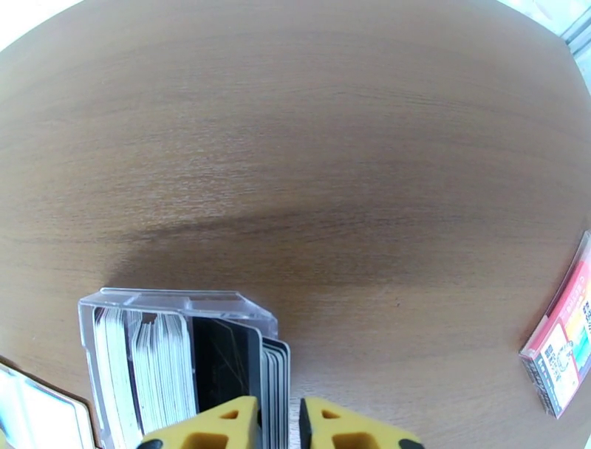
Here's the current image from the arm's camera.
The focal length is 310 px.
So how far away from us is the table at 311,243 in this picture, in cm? Maybe 17.2 cm.
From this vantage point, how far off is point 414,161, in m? I'd say 0.175 m.
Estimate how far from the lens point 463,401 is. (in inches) Somewhere near 6.5 in.
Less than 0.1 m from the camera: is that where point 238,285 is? No.
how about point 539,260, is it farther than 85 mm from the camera Yes.
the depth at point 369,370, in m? Somewhere near 0.168 m.
